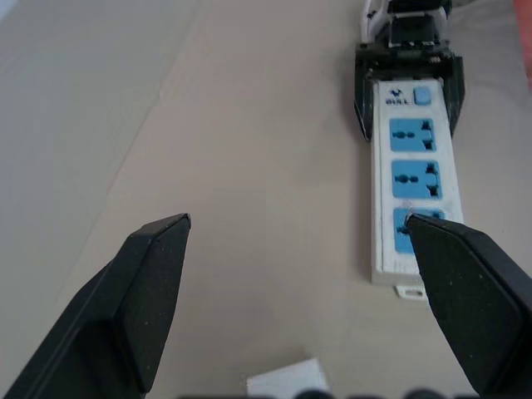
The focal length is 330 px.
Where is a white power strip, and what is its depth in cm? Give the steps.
Location: (412, 158)
Endpoints: (373, 189), (458, 188)
Apparent size = sqrt((458 - 373)^2 + (189 - 188)^2) = 85 px
Real size ≈ 5.9 cm
Depth = focal length * real size / apparent size = 330 * 5.9 / 85 = 22.9 cm
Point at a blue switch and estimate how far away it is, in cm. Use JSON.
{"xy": [421, 93], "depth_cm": 27.5}
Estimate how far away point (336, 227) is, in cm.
27.0
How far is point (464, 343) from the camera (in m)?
0.07
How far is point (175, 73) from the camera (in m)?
0.41
